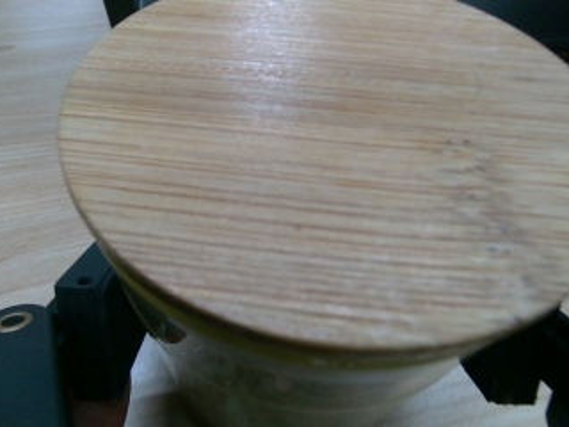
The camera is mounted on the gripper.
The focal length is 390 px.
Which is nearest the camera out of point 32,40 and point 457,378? point 457,378
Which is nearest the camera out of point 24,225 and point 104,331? point 104,331
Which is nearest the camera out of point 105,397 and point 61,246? point 105,397
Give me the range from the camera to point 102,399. 6.6 cm
